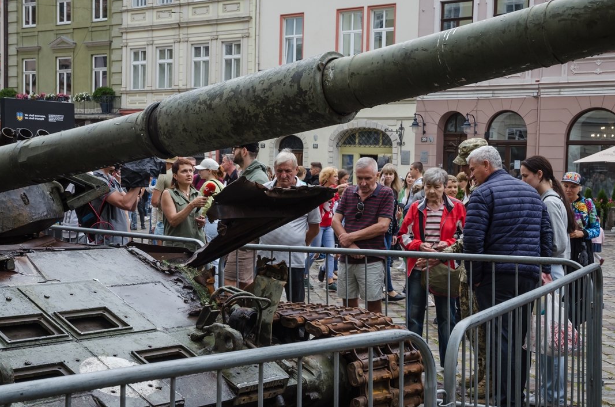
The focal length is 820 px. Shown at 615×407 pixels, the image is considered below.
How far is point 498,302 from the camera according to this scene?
5853 mm

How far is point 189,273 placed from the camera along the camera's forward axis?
5119 mm

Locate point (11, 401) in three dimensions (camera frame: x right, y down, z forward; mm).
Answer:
(-808, 542, 2259)

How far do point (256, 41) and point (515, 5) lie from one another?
8.69 metres

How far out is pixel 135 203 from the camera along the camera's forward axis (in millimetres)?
8342

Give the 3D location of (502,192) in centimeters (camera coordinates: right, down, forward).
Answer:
(138, -8, 582)

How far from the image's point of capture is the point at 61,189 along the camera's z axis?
19.2 feet

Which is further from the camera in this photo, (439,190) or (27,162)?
(439,190)

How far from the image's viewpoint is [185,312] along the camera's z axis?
15.1ft

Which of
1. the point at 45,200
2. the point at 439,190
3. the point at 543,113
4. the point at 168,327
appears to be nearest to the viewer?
the point at 168,327

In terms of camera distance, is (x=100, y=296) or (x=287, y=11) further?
(x=287, y=11)

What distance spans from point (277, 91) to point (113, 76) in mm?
29906

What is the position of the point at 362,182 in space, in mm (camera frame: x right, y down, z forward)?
(487, -189, 7324)

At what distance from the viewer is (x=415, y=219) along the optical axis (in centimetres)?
716

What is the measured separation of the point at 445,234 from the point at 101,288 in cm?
337

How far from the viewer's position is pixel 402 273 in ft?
39.4

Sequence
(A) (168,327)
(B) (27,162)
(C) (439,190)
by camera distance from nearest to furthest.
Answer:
1. (B) (27,162)
2. (A) (168,327)
3. (C) (439,190)

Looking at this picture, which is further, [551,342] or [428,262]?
[428,262]

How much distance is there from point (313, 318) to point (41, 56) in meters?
31.6

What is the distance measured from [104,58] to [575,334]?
29138 millimetres

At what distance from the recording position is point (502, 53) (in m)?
2.28

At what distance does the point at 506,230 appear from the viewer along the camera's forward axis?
5813 mm

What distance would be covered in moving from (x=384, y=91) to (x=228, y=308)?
2171 millimetres
